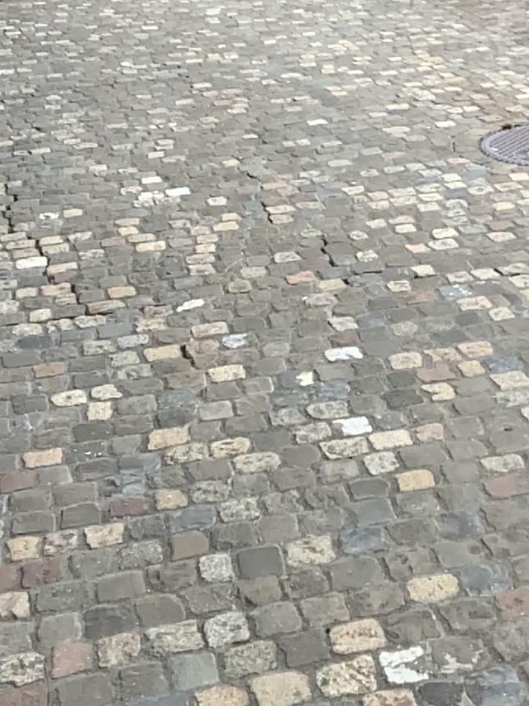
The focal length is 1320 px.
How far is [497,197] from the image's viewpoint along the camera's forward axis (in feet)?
15.5

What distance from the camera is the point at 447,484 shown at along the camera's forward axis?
295 centimetres

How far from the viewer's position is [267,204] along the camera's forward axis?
15.7 feet

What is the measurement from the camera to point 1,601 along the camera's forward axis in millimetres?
2671

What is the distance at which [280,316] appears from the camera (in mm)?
3908

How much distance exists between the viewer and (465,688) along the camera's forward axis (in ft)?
7.54

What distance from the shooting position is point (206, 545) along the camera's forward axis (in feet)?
9.21

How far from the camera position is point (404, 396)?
11.1ft
